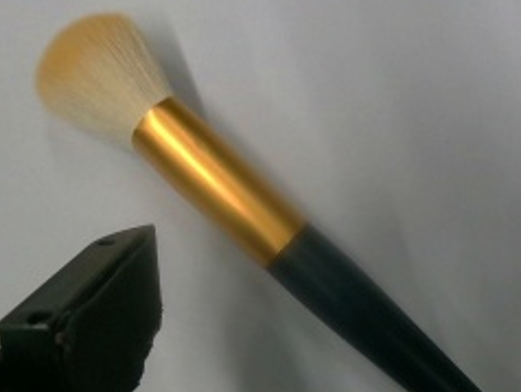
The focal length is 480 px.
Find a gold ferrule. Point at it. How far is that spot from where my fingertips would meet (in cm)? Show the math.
Where the fingertips would meet: at (336, 259), depth ≈ 11.2 cm
Gold ferrule: at (176, 139), depth ≈ 11.5 cm
Forward = object depth − fingertip depth = 11.5 − 11.2 = 0.3 cm
Right of the fingertips ≈ -3.9 cm
Down from the fingertips ≈ -2.9 cm
Total distance = √(forward² + right² + down²) = √(0.3² + (-3.9)² + (-2.9)²) = 4.9 cm
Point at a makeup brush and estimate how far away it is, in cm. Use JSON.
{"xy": [101, 84], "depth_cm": 12.0}
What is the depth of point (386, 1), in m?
0.139
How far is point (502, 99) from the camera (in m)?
0.138
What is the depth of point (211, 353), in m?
0.129
